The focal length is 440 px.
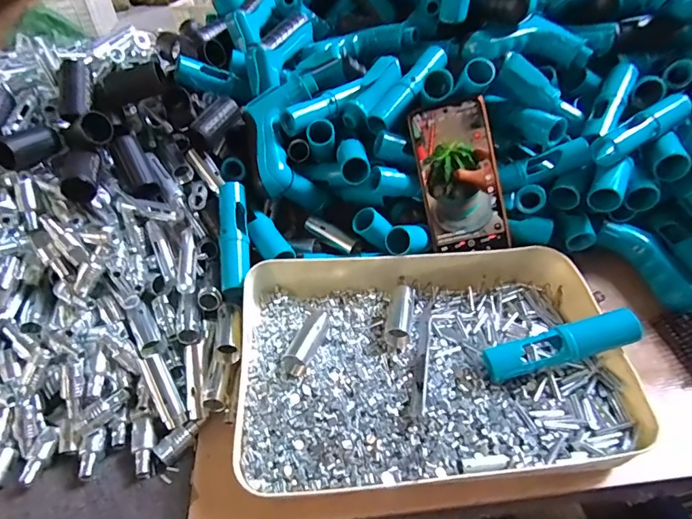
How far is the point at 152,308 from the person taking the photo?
0.443 m

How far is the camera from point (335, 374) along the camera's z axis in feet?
1.250

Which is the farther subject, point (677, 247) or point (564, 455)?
point (677, 247)

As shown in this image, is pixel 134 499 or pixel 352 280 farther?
pixel 352 280

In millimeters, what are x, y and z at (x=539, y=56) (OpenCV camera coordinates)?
(223, -236, 552)

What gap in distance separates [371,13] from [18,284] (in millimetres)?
569

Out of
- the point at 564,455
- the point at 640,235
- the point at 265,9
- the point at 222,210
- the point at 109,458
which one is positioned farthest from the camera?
the point at 265,9

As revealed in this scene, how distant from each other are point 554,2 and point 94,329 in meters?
0.645

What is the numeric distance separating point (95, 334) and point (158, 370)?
8.4 cm

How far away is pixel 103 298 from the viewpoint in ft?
1.439

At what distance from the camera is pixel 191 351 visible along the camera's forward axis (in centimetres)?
41.4

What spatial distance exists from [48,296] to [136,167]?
0.166 metres

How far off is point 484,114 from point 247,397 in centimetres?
36.2

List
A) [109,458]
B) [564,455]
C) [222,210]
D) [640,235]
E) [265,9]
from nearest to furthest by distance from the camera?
[564,455]
[109,458]
[222,210]
[640,235]
[265,9]

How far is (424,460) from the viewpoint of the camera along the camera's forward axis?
330 mm

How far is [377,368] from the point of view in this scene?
39.7 cm

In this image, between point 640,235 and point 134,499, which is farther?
point 640,235

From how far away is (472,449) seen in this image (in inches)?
13.26

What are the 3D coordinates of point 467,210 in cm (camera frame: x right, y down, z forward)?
(12.4, -4.9, 47.1)

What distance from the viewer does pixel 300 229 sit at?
539 millimetres

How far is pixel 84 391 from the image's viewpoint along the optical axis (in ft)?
1.258

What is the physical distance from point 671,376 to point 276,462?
37.3 centimetres

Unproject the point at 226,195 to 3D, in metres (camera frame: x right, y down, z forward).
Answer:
(-0.130, -0.067, 0.467)
